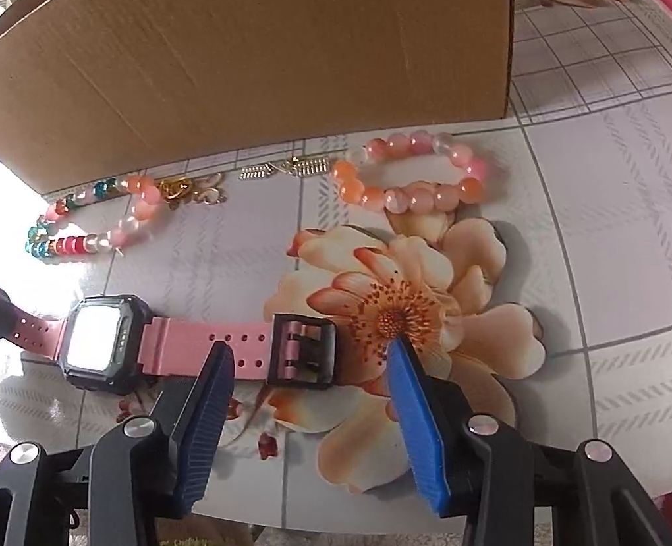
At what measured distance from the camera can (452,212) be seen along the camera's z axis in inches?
5.89

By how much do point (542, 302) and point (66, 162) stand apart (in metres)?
0.254

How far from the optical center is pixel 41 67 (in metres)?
0.130

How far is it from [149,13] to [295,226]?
105mm

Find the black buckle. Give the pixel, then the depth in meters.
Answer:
[301,348], 0.130 meters

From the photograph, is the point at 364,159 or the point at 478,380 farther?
the point at 364,159

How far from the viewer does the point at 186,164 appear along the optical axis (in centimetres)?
19.9

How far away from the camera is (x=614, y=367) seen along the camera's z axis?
106 millimetres

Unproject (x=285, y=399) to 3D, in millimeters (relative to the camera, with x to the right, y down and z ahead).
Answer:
(-17, 44, 134)

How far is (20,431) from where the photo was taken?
0.152 metres

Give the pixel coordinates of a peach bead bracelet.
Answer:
(410, 174)

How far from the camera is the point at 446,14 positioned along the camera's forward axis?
0.388ft

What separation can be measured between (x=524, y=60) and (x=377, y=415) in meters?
0.182

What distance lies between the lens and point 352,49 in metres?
0.137

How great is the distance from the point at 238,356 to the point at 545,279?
0.110m

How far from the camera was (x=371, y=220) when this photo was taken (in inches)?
6.18

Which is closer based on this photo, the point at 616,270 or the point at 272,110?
the point at 616,270

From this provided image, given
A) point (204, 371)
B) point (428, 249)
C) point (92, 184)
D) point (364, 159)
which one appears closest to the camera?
point (204, 371)

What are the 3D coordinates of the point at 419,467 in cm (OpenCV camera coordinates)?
(1.9, 4.4, 8.3)
